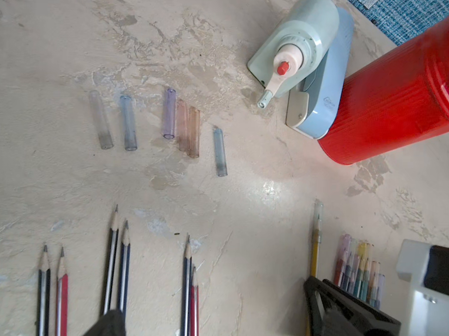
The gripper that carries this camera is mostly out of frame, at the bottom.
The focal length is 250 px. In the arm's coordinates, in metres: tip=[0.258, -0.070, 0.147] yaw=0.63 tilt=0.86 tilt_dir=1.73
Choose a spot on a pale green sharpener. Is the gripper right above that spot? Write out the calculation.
Pale green sharpener: at (301, 40)
Going straight down, the gripper lands at: (154, 289)
Gap right in the picture ~ 0.105 m
Gap up in the picture ~ 0.207 m
Picture right, in the arm's axes = (cos(yaw), sin(yaw)) = (cos(0.63), sin(0.63)) = (0.808, 0.589)
Picture up, in the arm's axes = (-sin(yaw), cos(yaw)) = (-0.589, 0.808)
Move = gap right * picture right + gap up * picture up = 0.105 * (0.808, 0.589) + 0.207 * (-0.589, 0.808) = (-0.037, 0.229) m
New position = tip + move = (0.258, -0.070) + (-0.037, 0.229) = (0.221, 0.159) m
Length of the move = sqrt((-0.037)**2 + 0.229**2) = 0.232 m
Lined up (within 0.02 m)? 0.232 >= 0.02, so no
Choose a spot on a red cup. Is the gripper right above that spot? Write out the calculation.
Red cup: at (393, 94)
Going straight down, the gripper lands at: (154, 289)
Gap right in the picture ~ 0.198 m
Gap up in the picture ~ 0.166 m
Picture right, in the arm's axes = (cos(yaw), sin(yaw)) = (cos(0.63), sin(0.63)) = (0.808, 0.589)
Picture up, in the arm's axes = (-sin(yaw), cos(yaw)) = (-0.589, 0.808)
Move = gap right * picture right + gap up * picture up = 0.198 * (0.808, 0.589) + 0.166 * (-0.589, 0.808) = (0.062, 0.251) m
New position = tip + move = (0.258, -0.070) + (0.062, 0.251) = (0.320, 0.181) m
Length of the move = sqrt(0.062**2 + 0.251**2) = 0.259 m
Lined up (within 0.02 m)? 0.259 >= 0.02, so no
